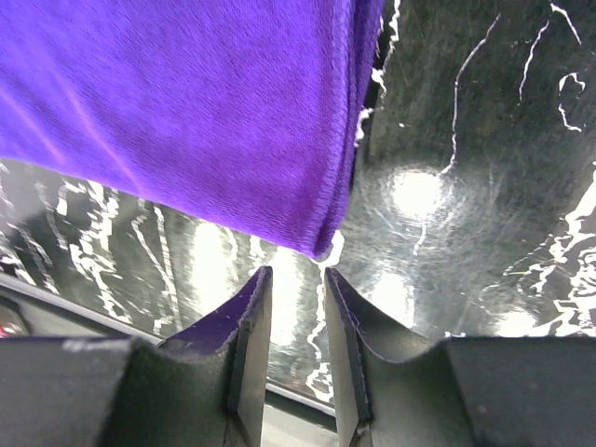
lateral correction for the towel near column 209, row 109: left
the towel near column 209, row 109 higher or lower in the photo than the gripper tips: higher
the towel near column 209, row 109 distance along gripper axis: 0.08 m
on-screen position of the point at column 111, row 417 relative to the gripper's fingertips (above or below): below
